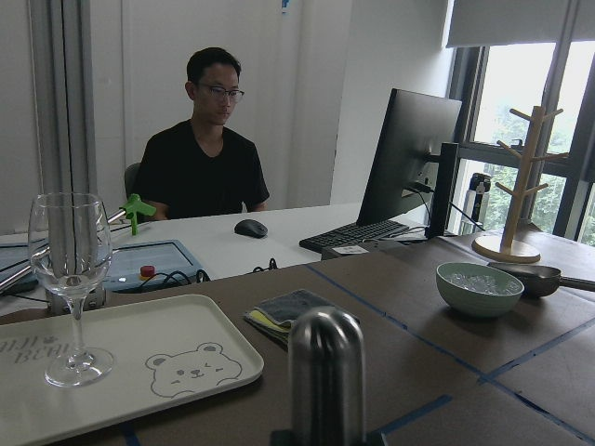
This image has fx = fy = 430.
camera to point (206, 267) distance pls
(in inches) 42.4 inches
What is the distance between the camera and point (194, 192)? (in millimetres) 1654 millimetres
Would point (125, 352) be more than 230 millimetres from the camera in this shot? yes
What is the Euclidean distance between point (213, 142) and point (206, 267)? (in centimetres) 76.1 centimetres
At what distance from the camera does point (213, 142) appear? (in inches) 66.8 inches
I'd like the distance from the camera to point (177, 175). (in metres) 1.617 metres
